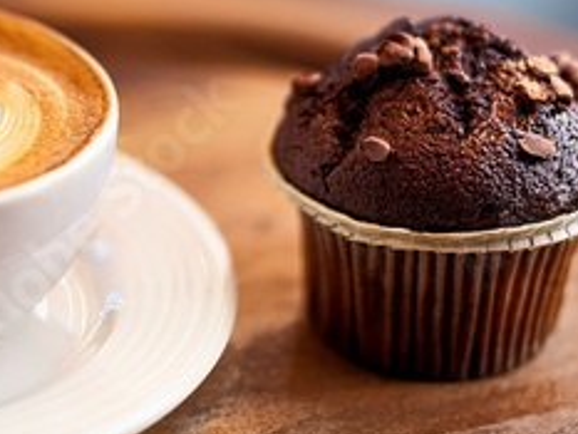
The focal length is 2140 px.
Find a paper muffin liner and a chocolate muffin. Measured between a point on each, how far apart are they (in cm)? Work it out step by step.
Paper muffin liner: pixel (440, 286), depth ≈ 46.7 cm
Chocolate muffin: pixel (442, 194), depth ≈ 45.2 cm
Offset in the image plane ≈ 2.0 cm
Depth offset = 46.7 − 45.2 = 1.5 cm
Distance = √(offset in the image plane² + depth offset²) = √(2.0² + 1.5²) = 2.5 cm
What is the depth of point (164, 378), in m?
0.438
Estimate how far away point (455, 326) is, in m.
0.470
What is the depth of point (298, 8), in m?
0.617
